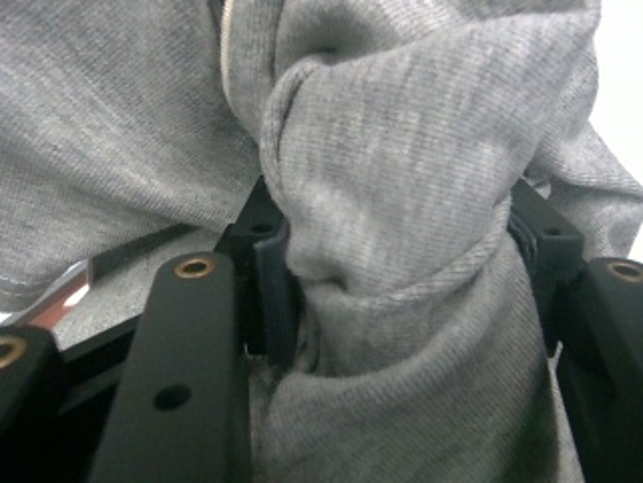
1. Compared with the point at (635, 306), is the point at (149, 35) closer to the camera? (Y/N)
N
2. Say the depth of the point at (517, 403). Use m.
Looks like 0.077 m.
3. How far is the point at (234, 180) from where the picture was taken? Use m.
About 0.113 m from the camera.
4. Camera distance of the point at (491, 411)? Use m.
It's about 0.076 m away.
